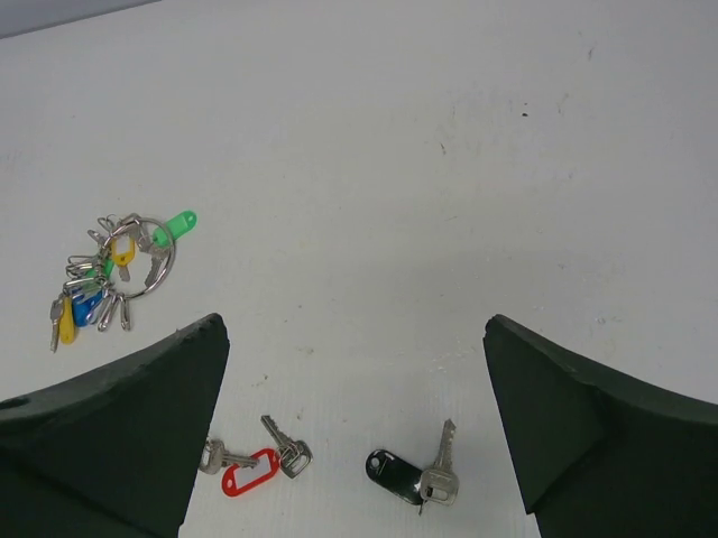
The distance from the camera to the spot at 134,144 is 48.9 cm.
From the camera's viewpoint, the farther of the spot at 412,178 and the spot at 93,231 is the spot at 93,231.
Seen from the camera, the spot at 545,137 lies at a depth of 35.4 cm.
